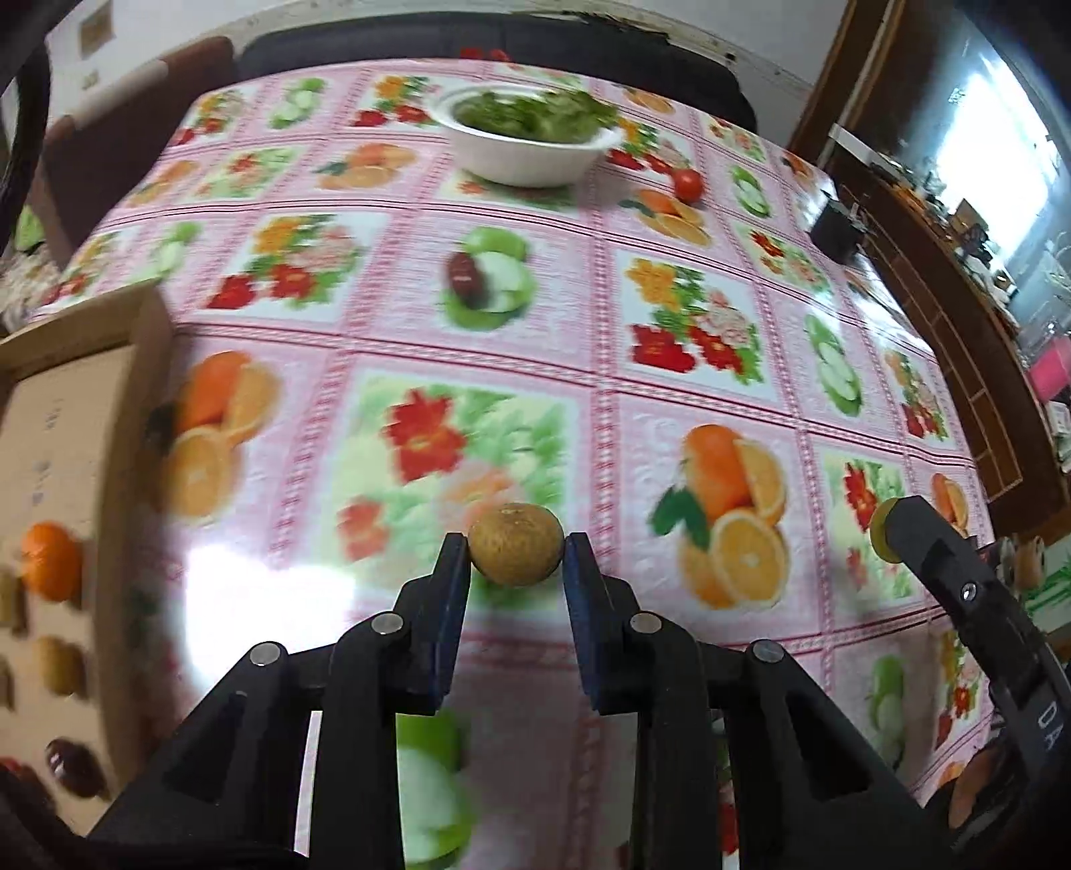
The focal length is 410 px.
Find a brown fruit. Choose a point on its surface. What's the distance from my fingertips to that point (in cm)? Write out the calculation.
Where the fingertips would meet: at (514, 547), depth: about 13.1 cm
Brown fruit: at (515, 542), depth: about 11.4 cm
Forward = object depth - fingertip depth = 11.4 - 13.1 = -1.7 cm
Right of the fingertips: about 0.0 cm
Down from the fingertips: about -0.6 cm
Straight-line distance = sqrt(forward^2 + right^2 + down^2) = sqrt((-1.7)^2 + 0.0^2 + (-0.6)^2) = 1.8 cm
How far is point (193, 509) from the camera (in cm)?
13.3
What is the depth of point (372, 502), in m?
0.150
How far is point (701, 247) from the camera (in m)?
0.263
